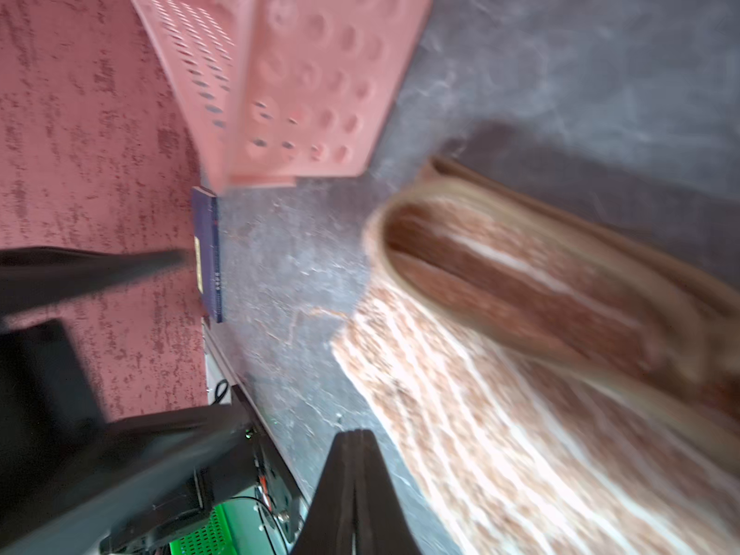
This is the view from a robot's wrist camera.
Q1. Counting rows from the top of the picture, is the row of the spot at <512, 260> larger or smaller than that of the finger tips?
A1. The row number is smaller for the spot at <512, 260>.

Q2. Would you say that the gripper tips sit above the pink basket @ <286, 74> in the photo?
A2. No.

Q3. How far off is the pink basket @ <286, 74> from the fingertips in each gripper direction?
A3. Approximately 3 centimetres to the left, 10 centimetres up and 8 centimetres forward.

